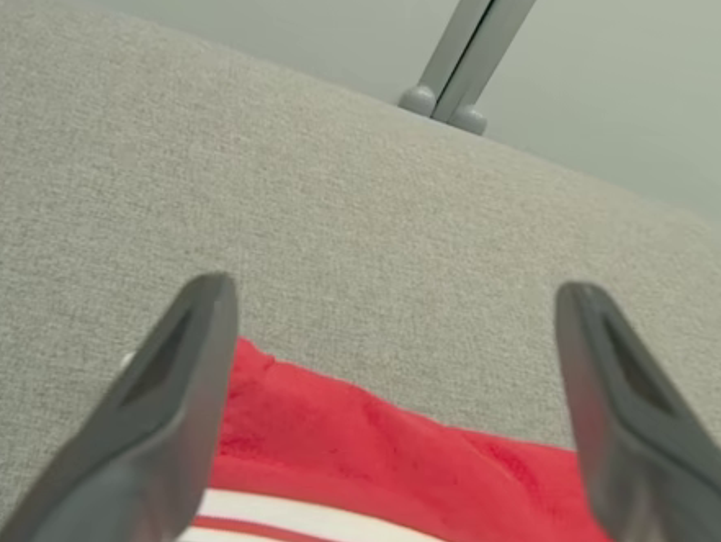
Prompt: Estimate the distance that separates point (667, 100) and point (56, 154).
[A] 775 millimeters
[B] 362 millimeters
[C] 169 millimeters
[D] 1659 millimeters
Response: A

Prompt: Distance of point (326, 524) from the lens?
[A] 246 millimeters
[B] 348 millimeters
Response: A

Prompt: What is the distance between point (273, 346) and point (378, 492), measured point to point?
[A] 38 millimeters
[B] 75 millimeters
Response: B

Prompt: Report the depth value at point (56, 154).
[A] 335 millimeters
[B] 168 millimeters
Response: A

Prompt: Please compare point (322, 202) and point (667, 100) and say which is nearer to the camera.
[A] point (322, 202)
[B] point (667, 100)
Response: A

Prompt: How far is it from point (322, 202) over to point (326, 524)?
[A] 181 millimeters
[B] 386 millimeters
Response: A

Prompt: Say the depth of point (435, 51).
[A] 404 millimeters
[B] 868 millimeters
Response: B

Prompt: Could you estimate how far point (273, 346) is from the camera?
[A] 167 millimeters
[B] 91 millimeters
[C] 304 millimeters
[D] 50 millimeters
Response: C

